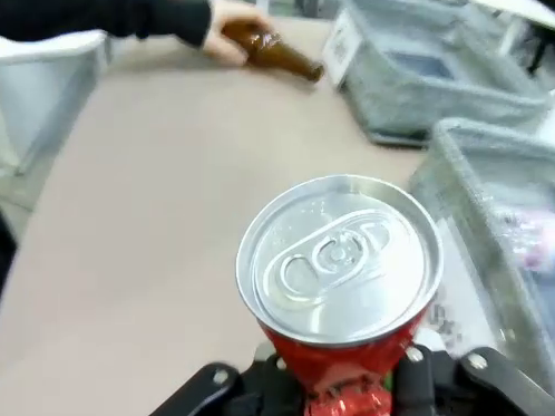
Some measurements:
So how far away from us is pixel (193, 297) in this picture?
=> 29.3cm
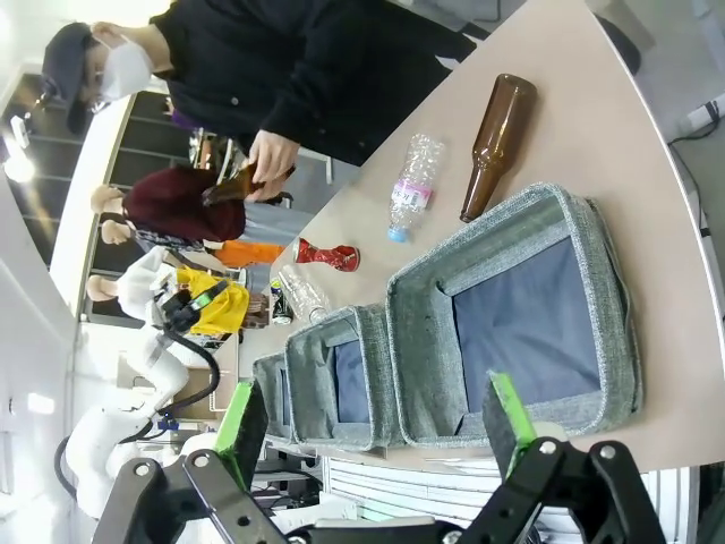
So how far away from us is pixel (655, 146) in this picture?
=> 31.4cm
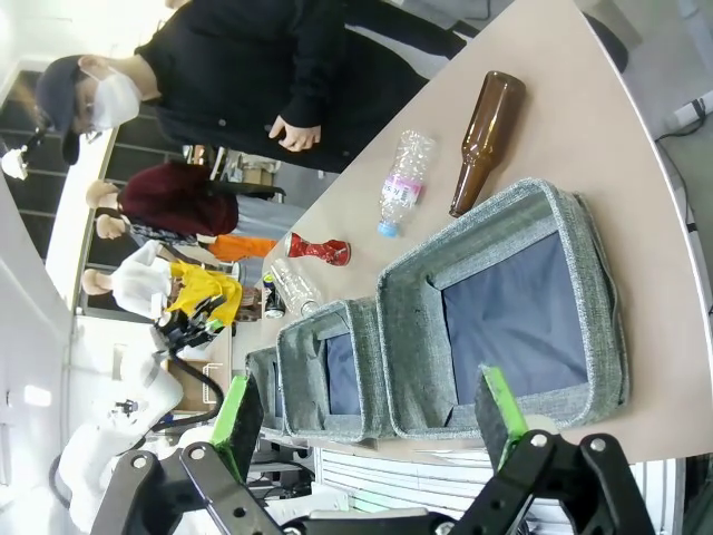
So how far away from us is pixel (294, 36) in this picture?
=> 72.3cm
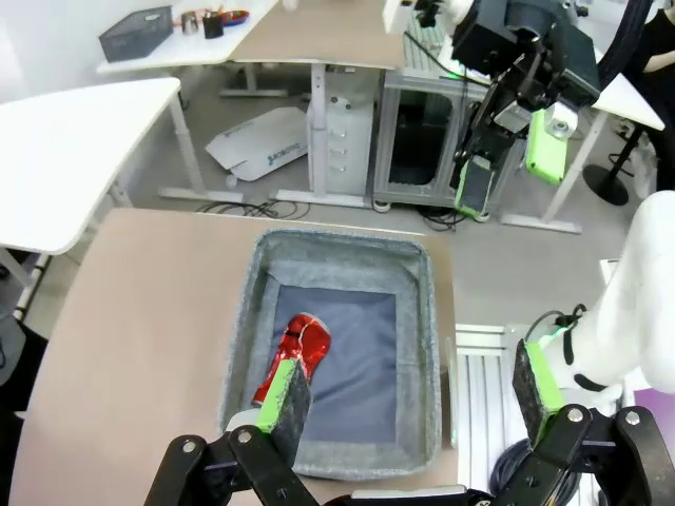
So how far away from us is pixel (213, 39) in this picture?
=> 126.9cm
